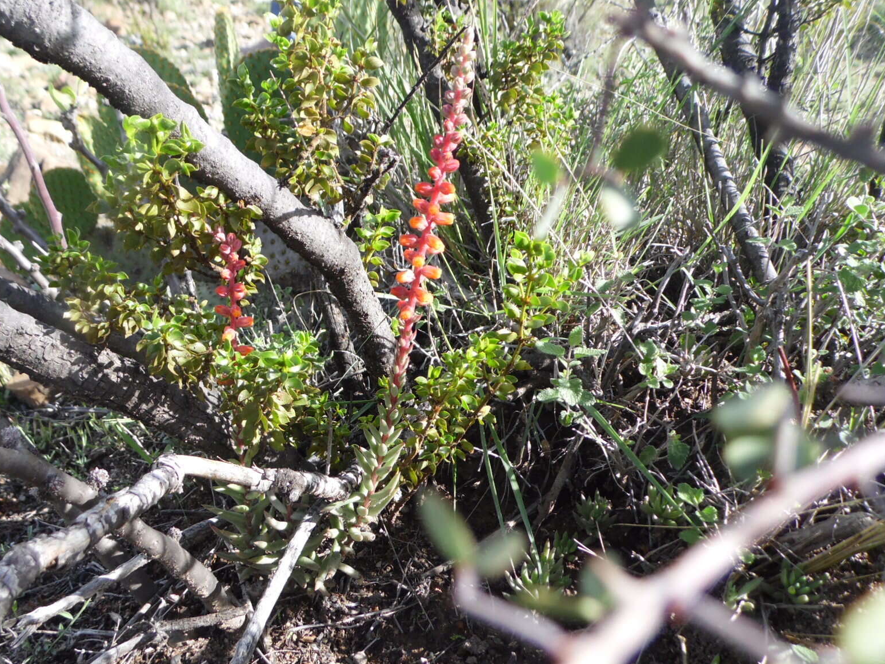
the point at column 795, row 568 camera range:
35.0cm.
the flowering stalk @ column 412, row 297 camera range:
35.9cm.
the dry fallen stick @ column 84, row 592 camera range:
36.9cm.
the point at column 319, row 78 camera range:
36.3cm.
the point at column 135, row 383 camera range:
39.2cm.
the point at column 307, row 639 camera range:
43.1cm.
